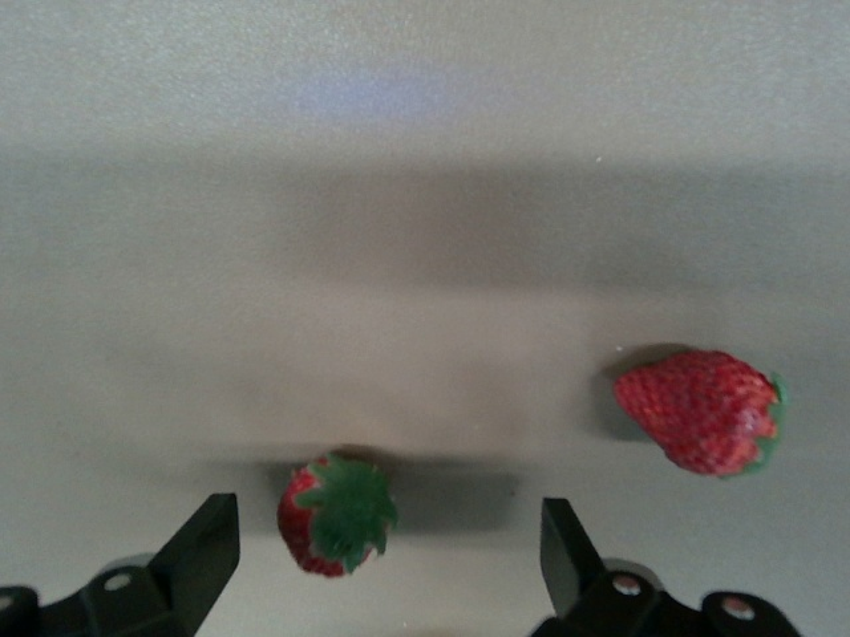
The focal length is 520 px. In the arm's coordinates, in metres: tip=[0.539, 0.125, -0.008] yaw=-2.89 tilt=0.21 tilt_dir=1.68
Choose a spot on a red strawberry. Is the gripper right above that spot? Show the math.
Red strawberry: pixel (709, 408)
Going straight down, the gripper lands at: (394, 507)
Gap right in the image ≈ 0.079 m
Gap up in the image ≈ 0.049 m
Image right, in the arm's axes = (cos(yaw), sin(yaw)) = (cos(-2.89), sin(-2.89)) = (-0.969, -0.249)
Image up, in the arm's axes = (-sin(yaw), cos(yaw)) = (0.249, -0.969)
Move = gap right × image right + gap up × image up = 0.079 × (-0.969, -0.249) + 0.049 × (0.249, -0.969) = (-0.064, -0.067) m
Goal = tip + move = (0.539, 0.125) + (-0.064, -0.067) = (0.475, 0.058) m
Distance to move = √((-0.064)² + (-0.067)²) = 0.093 m
Lined up (within 0.02 m)? 0.093 ≥ 0.02, so no
